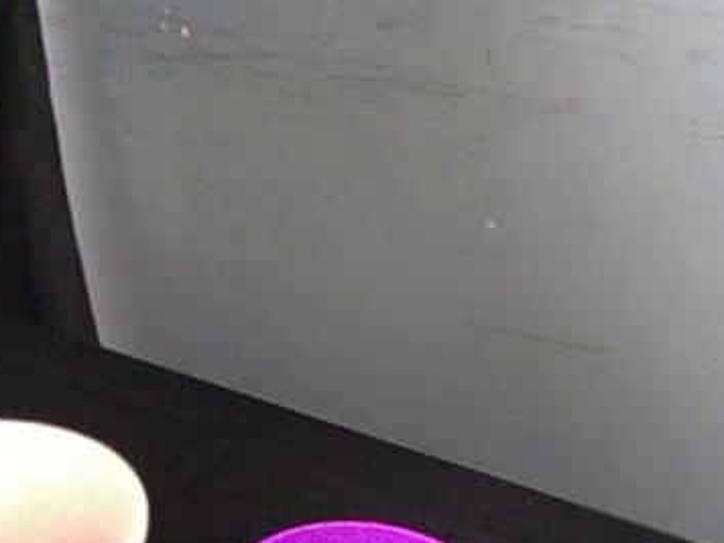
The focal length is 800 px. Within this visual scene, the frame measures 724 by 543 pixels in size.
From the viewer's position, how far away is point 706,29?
57.4 centimetres

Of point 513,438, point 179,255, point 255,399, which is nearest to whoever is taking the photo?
point 255,399

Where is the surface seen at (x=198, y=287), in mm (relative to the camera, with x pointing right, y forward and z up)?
(-179, 864, -18)

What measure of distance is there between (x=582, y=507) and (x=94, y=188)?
70.6cm

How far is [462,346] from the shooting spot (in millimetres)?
723

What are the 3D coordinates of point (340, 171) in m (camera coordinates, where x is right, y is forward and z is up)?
(-0.021, 0.740, 0.090)

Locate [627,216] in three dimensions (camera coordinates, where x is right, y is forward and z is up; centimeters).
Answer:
(19.9, 62.9, 4.0)

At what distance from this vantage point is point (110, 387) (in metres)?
0.46

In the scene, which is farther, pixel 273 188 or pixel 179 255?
pixel 179 255

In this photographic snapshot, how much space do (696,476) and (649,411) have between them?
0.06m

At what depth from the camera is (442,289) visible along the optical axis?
0.72 meters

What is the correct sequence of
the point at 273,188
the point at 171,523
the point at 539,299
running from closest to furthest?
the point at 171,523
the point at 539,299
the point at 273,188

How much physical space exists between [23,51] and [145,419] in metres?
0.50

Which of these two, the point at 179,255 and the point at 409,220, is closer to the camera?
the point at 409,220

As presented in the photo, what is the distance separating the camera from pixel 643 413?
0.66 m

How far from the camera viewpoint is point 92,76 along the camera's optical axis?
86.2cm

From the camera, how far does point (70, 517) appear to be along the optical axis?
0.26m

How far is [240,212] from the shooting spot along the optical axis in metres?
0.81

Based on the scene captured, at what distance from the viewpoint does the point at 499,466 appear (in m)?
0.73

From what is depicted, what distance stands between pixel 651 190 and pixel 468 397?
0.24 meters

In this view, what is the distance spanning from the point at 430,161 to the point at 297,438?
1.142ft

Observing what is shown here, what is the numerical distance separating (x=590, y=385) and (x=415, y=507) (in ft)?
1.15

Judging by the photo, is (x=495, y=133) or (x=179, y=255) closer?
(x=495, y=133)
